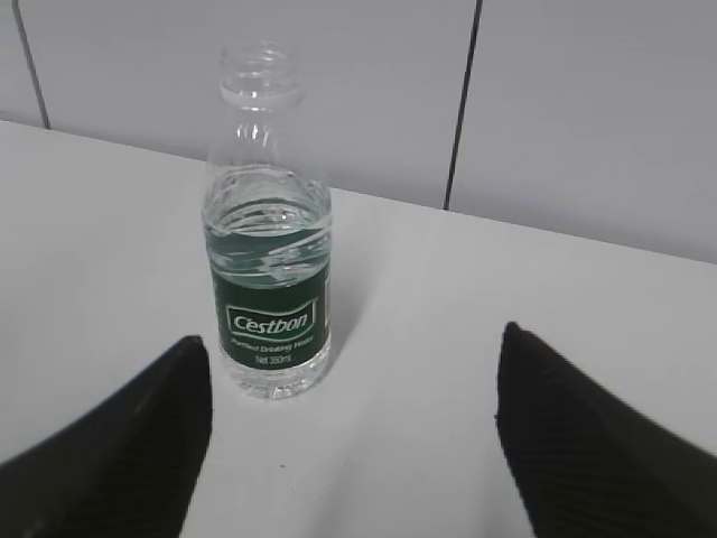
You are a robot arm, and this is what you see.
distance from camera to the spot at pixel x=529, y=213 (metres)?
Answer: around 0.49 metres
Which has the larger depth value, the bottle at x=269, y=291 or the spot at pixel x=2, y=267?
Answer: the spot at pixel x=2, y=267
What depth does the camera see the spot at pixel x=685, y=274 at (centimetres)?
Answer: around 43 centimetres
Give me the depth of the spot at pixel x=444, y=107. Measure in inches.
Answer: around 18 inches
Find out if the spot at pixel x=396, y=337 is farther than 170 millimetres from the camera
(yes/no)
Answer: yes
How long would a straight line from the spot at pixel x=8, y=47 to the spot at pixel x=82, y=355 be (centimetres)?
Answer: around 36 centimetres
